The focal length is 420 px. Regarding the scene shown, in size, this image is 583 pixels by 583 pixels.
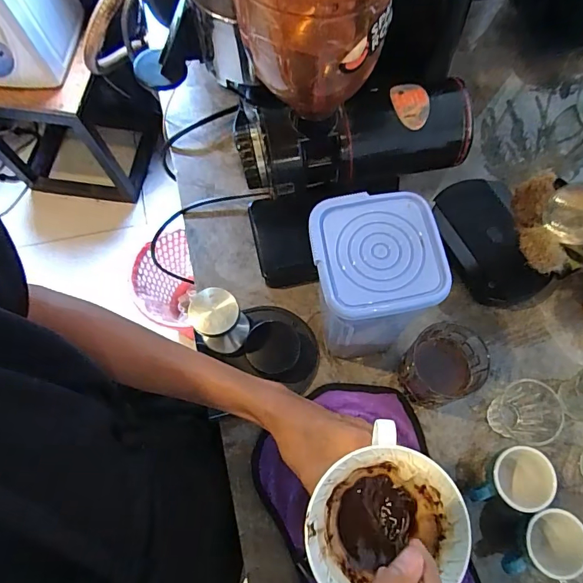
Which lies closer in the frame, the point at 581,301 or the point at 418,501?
the point at 418,501

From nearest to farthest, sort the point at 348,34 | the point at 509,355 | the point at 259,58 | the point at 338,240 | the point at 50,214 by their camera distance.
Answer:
1. the point at 348,34
2. the point at 259,58
3. the point at 338,240
4. the point at 509,355
5. the point at 50,214

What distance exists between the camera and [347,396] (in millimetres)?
485

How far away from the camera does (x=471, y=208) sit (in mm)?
558

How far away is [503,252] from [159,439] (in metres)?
0.472

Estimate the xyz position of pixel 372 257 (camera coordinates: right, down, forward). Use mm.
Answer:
(69, -27, 349)

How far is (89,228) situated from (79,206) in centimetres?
8.9

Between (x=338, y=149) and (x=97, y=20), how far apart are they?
2.073ft

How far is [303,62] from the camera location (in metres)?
0.277

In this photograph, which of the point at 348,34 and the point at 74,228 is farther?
the point at 74,228

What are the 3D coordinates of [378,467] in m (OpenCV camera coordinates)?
(0.069, 0.138, 0.314)

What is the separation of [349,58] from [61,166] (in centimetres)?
174.5

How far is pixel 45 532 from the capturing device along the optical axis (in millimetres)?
244

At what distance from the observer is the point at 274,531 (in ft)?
1.434

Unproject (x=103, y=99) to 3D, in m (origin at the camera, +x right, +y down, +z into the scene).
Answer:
(-0.683, -0.699, 1.701)

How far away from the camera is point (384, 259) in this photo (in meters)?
0.347

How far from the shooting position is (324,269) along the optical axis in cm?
34.8

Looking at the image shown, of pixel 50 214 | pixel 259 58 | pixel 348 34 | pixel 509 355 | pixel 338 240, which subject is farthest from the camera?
pixel 50 214

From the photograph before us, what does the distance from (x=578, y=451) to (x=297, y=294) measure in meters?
0.387

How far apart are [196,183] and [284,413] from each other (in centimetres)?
37.1

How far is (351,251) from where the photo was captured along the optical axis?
13.91 inches

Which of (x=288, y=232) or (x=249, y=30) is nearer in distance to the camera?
(x=249, y=30)

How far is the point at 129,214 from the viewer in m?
1.702
